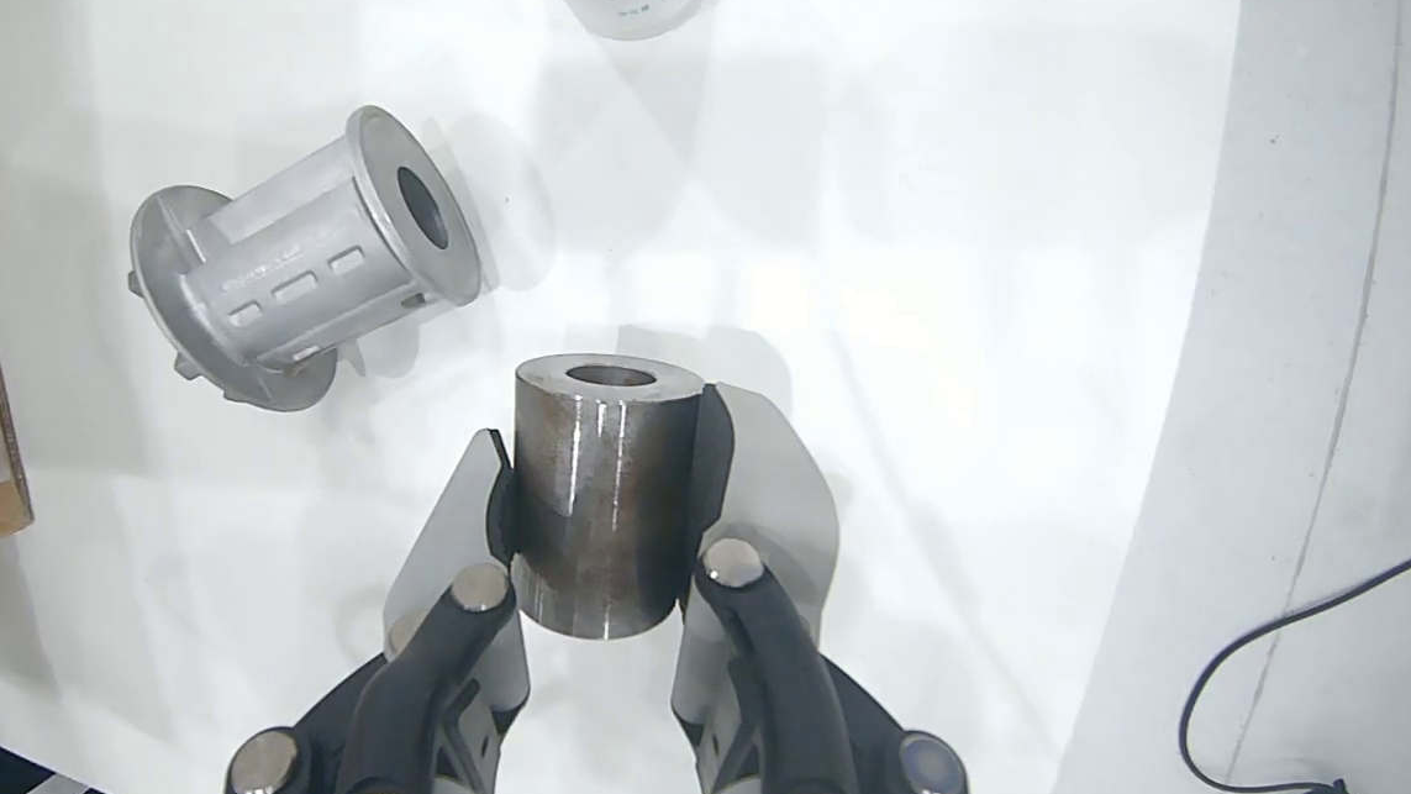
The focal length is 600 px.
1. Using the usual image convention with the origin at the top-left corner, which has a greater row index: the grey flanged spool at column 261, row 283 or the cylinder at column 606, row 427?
The cylinder
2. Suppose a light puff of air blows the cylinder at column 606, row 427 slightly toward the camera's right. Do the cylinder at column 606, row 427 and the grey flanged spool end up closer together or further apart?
Further apart
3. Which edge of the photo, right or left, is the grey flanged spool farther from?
Right
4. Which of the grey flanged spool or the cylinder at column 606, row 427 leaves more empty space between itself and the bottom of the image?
The grey flanged spool
